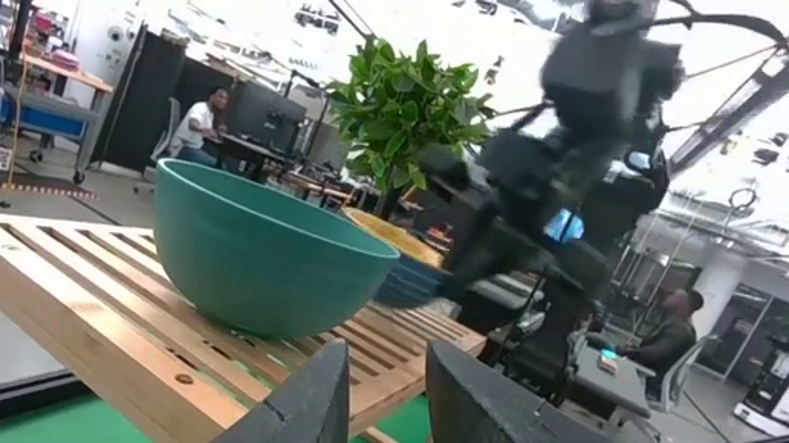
Tell me the along-axis distance from the gripper's tips to the top small bowl near [275, 268]. 12.1 cm
I'm aiming for the top small bowl near [275, 268]: left or right from here? left
